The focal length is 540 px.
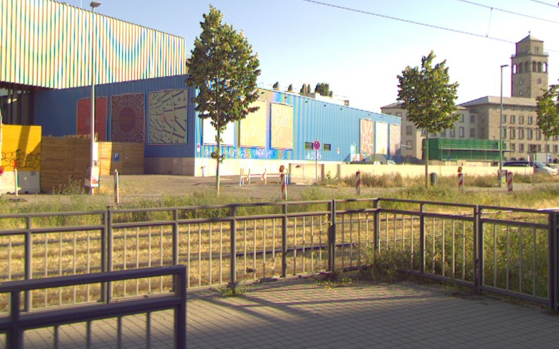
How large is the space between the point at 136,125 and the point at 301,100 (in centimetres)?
1988

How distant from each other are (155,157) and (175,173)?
920 centimetres

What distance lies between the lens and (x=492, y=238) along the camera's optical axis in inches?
273

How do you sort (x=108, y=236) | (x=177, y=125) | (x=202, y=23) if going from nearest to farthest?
1. (x=108, y=236)
2. (x=202, y=23)
3. (x=177, y=125)

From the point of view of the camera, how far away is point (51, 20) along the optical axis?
53.8m

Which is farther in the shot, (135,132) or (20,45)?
(20,45)

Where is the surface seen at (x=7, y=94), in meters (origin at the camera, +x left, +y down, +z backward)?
(27.53, -7.78, -52.31)

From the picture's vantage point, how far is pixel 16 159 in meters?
23.8

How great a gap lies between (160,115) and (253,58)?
99.5 feet

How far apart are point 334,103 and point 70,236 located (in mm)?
58153

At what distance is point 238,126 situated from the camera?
49275 mm

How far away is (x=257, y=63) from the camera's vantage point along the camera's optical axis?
16488mm

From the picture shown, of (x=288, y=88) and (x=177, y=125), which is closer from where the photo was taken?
(x=177, y=125)

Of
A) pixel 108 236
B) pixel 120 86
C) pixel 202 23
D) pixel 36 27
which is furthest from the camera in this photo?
pixel 36 27

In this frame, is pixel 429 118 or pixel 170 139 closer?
pixel 429 118

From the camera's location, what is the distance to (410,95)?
900 inches

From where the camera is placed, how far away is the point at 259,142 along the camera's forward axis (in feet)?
172

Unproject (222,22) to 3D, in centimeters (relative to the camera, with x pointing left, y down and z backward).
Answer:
(174, -445, -1629)

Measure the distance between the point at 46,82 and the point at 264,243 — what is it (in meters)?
53.3

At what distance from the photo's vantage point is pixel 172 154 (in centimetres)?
4485

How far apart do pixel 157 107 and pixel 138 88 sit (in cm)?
297

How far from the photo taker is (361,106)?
241ft

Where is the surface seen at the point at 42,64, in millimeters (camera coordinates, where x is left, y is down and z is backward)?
(24217, -10715, -53009)
